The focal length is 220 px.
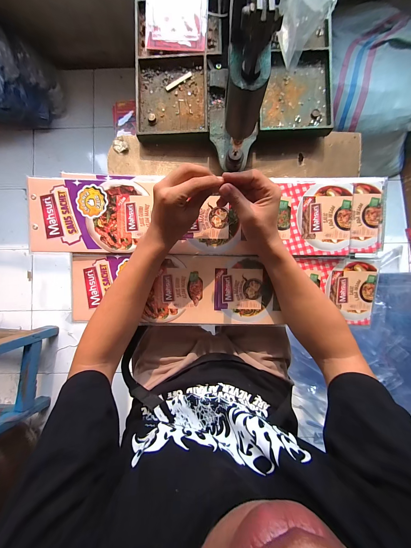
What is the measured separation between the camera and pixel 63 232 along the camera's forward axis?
0.40m

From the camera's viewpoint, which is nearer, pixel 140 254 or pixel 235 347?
pixel 140 254

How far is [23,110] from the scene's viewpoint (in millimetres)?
1101

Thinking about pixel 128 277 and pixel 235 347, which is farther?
pixel 235 347

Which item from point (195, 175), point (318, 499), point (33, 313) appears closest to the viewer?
point (318, 499)

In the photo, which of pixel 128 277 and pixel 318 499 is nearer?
pixel 318 499

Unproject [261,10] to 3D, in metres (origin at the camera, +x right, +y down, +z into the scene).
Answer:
(0.041, -0.194, 0.161)

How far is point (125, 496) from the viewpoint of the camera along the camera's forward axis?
0.21 meters

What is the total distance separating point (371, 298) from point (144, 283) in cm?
42.6

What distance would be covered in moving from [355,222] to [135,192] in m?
0.40

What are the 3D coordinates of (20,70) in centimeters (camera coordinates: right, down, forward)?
(-85.4, -93.8, 101.1)

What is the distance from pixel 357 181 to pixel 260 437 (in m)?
0.44

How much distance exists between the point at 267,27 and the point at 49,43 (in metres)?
1.51

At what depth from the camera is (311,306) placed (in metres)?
0.35

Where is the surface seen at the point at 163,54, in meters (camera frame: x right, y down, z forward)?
(-0.078, -0.408, 0.408)

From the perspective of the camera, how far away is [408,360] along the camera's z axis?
3.569ft

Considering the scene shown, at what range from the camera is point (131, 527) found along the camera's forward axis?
7.42 inches

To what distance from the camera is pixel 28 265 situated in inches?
46.94

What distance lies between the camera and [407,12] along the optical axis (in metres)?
0.89

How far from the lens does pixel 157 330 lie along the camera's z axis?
51.7cm

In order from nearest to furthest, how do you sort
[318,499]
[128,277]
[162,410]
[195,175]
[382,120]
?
[318,499]
[195,175]
[128,277]
[162,410]
[382,120]

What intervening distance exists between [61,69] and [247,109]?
4.735 ft

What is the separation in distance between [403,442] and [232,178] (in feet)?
1.23
